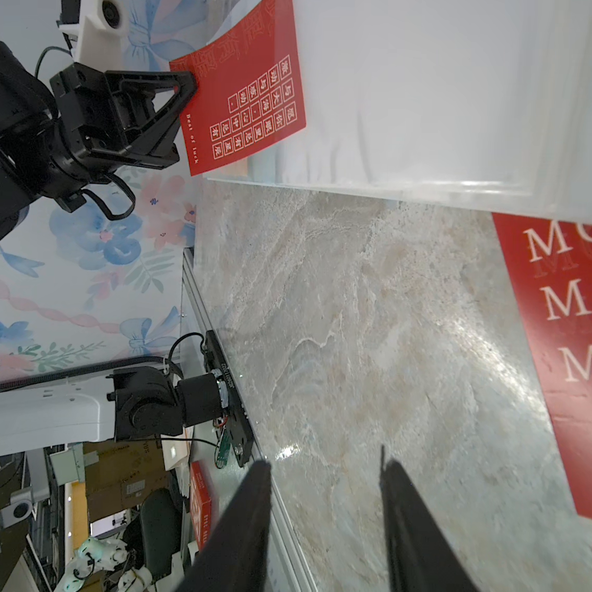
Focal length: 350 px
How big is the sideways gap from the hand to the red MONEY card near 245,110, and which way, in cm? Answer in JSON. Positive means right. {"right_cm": -7.3}
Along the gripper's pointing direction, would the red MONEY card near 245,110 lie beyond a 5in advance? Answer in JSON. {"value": true}
